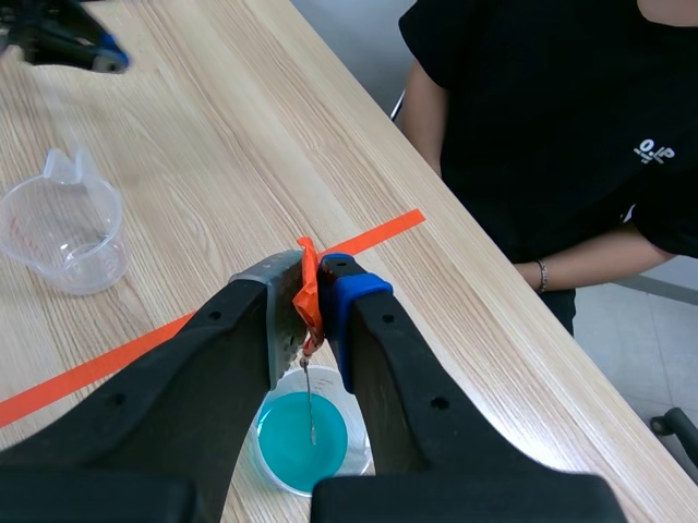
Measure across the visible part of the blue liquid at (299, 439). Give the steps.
Real size ≈ 7.3 cm
Opposite edges: (267, 463), (338, 411)
Apparent size = √((338 - 267)² + (463 - 411)²) = 88 px
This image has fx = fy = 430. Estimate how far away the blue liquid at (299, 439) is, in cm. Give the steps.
Distance from the camera = focal length · real size / apparent size = 430 · 7.3 / 88 = 35.7 cm
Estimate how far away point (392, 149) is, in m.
0.596
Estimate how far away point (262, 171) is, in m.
0.527
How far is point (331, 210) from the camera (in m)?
0.522
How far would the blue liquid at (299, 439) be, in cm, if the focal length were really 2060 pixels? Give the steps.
Distance from the camera = focal length · real size / apparent size = 2060 · 7.3 / 88 = 170.9 cm
